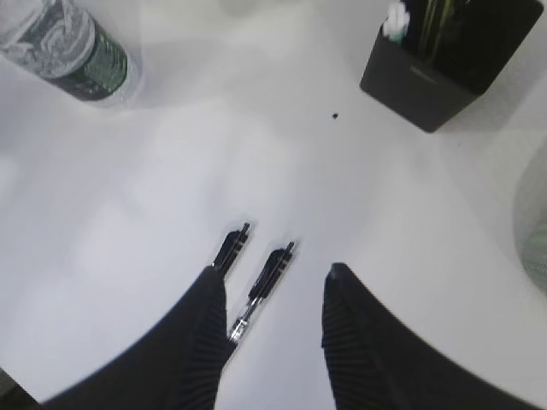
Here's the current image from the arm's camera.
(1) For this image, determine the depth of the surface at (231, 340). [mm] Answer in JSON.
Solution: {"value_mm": 337}
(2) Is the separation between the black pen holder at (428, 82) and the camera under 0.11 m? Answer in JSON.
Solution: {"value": false}
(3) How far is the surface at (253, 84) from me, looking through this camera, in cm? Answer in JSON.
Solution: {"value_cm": 37.1}
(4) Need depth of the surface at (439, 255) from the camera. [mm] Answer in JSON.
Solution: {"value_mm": 339}
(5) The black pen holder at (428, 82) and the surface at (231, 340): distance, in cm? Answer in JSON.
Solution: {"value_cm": 24.1}
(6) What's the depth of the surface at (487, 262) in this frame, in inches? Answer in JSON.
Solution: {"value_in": 13.2}
